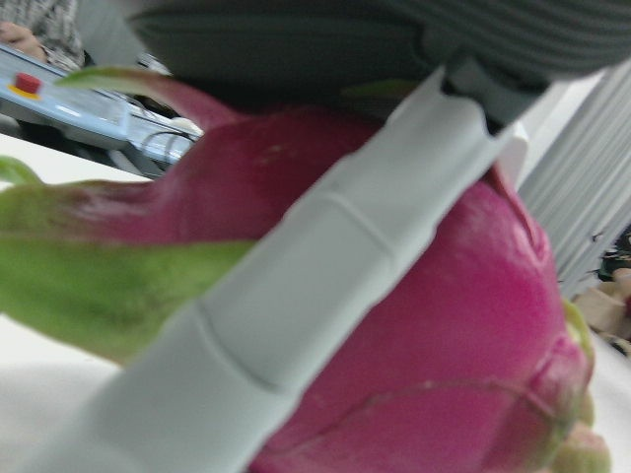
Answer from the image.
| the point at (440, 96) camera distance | 8 cm |
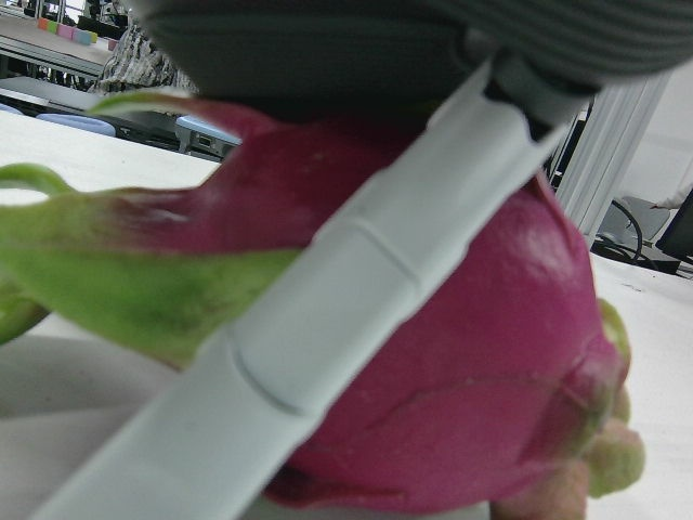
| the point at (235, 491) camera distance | 6 cm |
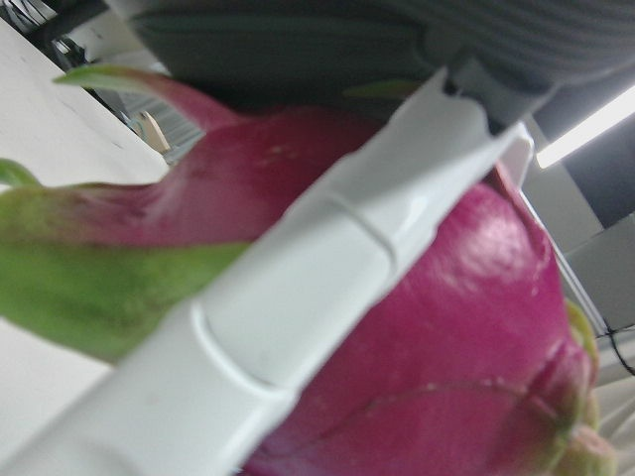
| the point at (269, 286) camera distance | 6 cm |
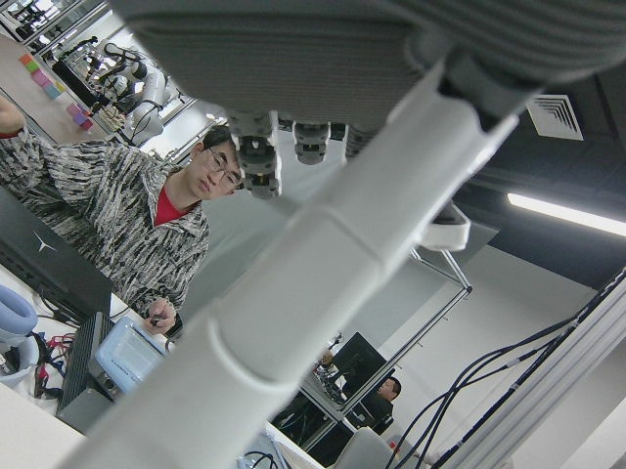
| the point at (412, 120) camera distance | 7 cm |
